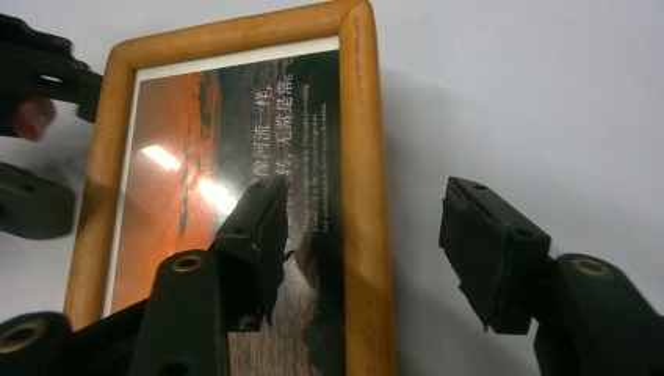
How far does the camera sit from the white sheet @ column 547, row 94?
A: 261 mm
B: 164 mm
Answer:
B
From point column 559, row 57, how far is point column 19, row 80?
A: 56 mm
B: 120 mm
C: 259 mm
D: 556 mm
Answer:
C
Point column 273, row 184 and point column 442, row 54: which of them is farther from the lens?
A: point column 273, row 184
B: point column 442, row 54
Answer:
B
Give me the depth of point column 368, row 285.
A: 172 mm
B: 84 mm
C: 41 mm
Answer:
B
